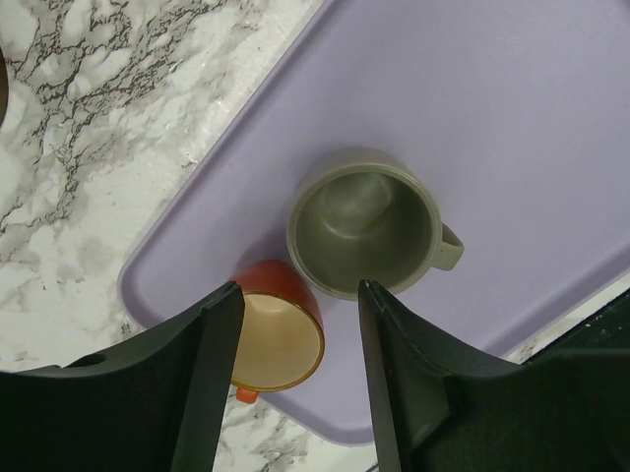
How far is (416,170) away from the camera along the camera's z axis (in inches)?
8.19

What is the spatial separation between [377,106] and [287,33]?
2.17 inches

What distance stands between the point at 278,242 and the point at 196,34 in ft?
0.376

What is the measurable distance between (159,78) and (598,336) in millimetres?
318

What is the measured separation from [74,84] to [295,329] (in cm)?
17.4

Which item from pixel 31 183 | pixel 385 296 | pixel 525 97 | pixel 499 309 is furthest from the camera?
pixel 499 309

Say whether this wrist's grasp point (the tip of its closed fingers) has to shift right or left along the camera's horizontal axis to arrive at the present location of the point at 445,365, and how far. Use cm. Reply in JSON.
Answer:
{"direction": "right", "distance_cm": 3.0}

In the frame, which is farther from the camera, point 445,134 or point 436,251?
point 445,134

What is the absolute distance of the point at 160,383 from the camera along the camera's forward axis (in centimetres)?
7.0

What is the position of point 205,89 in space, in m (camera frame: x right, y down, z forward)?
(-0.057, -0.076, 0.194)

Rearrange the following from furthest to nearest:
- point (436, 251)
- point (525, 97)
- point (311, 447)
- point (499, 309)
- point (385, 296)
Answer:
1. point (311, 447)
2. point (499, 309)
3. point (525, 97)
4. point (436, 251)
5. point (385, 296)

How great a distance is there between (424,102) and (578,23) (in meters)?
0.075

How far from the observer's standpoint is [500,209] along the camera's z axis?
217 millimetres

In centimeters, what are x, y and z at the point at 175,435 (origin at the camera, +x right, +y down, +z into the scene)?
(-2.9, 3.9, 7.6)

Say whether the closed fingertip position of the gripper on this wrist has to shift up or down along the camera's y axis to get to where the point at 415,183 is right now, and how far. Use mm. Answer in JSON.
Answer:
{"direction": "up", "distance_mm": 42}

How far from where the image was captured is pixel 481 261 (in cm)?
23.2

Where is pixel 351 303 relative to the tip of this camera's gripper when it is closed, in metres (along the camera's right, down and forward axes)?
(0.028, 0.021, 0.098)

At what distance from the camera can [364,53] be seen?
7.20 inches

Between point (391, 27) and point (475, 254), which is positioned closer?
point (391, 27)

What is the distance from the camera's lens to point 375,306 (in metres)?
0.112

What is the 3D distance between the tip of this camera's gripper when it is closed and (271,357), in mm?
86

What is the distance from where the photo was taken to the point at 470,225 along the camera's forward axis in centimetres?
22.2

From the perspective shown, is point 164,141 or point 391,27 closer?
point 391,27

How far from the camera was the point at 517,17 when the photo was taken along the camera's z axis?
0.576 ft

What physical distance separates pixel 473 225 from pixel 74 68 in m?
0.227

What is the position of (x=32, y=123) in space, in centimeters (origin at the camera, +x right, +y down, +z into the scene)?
(-15.2, -6.2, 20.2)

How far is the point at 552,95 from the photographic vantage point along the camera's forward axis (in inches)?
7.48
